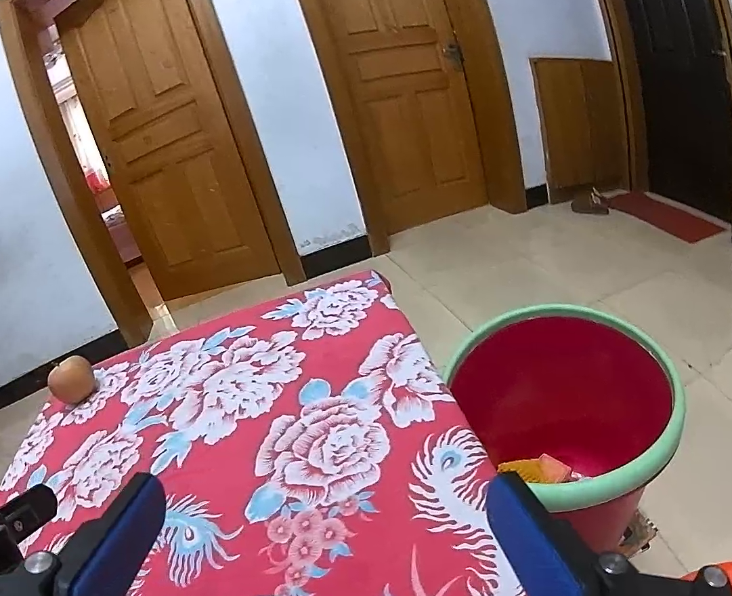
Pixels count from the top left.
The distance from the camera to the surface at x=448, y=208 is 2.42 m.
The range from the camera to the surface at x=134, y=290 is 1.97 m.
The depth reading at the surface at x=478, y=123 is 2.25 m.
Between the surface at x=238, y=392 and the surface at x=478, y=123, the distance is 2.31 m.
